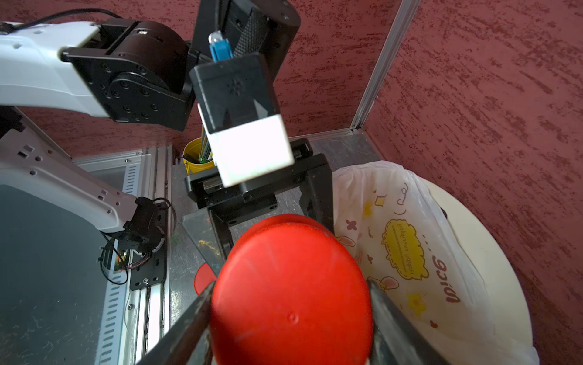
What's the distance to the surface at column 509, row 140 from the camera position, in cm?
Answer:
41.9 centimetres.
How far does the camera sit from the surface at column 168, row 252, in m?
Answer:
0.510 metres.
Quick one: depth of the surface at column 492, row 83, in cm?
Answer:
43.0 centimetres.
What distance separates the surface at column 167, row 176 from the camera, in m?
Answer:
0.631 metres.
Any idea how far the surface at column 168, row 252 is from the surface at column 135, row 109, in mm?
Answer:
437 millimetres.
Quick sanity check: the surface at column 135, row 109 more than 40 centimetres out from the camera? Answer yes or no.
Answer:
No.
